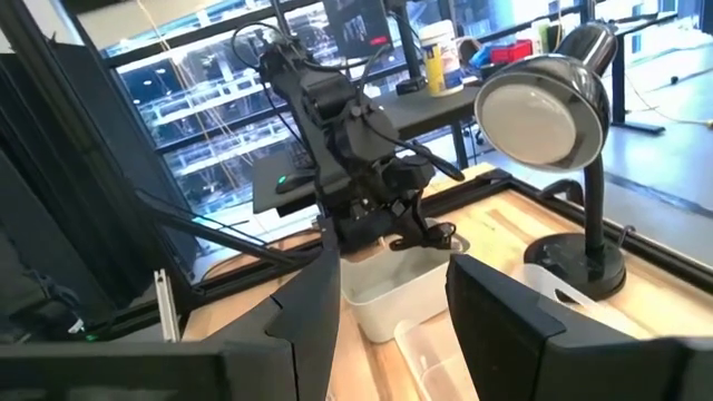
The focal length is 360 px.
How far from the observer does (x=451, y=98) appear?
1136 millimetres

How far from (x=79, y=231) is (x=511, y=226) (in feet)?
8.508

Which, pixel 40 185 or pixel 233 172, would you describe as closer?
pixel 40 185

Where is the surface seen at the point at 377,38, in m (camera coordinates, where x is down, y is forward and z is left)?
(-0.490, 1.089, -0.038)

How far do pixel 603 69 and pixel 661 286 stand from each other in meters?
0.289

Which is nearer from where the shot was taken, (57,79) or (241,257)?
(57,79)

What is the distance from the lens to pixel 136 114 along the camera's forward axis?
10.981ft

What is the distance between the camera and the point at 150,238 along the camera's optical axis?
26.68 inches

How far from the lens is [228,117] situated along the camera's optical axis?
3534 millimetres

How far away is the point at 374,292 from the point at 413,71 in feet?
3.496

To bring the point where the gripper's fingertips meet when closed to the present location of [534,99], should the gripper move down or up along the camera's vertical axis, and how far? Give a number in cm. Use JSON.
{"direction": "up", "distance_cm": 11.1}

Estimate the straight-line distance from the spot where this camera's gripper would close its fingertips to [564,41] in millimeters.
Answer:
390

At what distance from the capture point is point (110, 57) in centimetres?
319.6

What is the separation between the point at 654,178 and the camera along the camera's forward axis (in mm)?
2284

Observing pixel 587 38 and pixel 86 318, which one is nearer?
pixel 587 38

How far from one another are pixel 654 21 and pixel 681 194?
121.2 cm

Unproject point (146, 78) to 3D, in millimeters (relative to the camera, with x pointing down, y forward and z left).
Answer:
(-1120, 3291, 2003)

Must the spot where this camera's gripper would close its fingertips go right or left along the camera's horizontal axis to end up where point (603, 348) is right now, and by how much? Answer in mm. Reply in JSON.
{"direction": "right", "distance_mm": 20}

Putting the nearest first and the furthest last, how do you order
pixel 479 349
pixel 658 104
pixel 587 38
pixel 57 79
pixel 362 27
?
1. pixel 479 349
2. pixel 587 38
3. pixel 57 79
4. pixel 362 27
5. pixel 658 104

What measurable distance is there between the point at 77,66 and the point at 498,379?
3540 mm

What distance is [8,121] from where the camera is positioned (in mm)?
2031

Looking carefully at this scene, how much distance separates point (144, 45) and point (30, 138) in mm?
1561

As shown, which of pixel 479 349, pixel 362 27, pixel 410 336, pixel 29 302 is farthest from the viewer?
pixel 362 27

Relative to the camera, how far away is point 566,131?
33.3 cm

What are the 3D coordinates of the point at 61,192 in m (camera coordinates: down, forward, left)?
(-0.050, 2.164, 1.833)

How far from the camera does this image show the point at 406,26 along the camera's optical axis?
125.2 centimetres

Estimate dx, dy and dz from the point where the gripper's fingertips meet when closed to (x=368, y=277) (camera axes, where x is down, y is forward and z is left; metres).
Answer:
(0.111, 0.497, 0.004)
